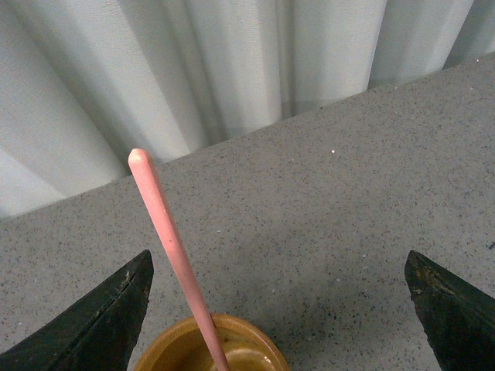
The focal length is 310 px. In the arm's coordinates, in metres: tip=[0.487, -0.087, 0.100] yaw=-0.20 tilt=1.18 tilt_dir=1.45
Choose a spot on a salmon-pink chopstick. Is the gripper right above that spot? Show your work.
Salmon-pink chopstick: at (141, 165)
Where the gripper would land: (298, 356)
Gap right in the image ~ -0.045 m
Gap up in the image ~ 0.033 m
Image right, in the arm's axes = (cos(yaw), sin(yaw)) = (cos(-0.20), sin(-0.20)) = (0.980, -0.199)
Image up, in the arm's axes = (-sin(yaw), cos(yaw)) = (0.199, 0.980)
Move = gap right * image right + gap up * image up = -0.045 * (0.980, -0.199) + 0.033 * (0.199, 0.980) = (-0.038, 0.041) m
New position = tip + move = (0.487, -0.087) + (-0.038, 0.041) = (0.449, -0.046) m
Distance to move = sqrt((-0.038)**2 + 0.041**2) = 0.056 m
Lined up (within 0.02 m)? 0.056 >= 0.02, so no
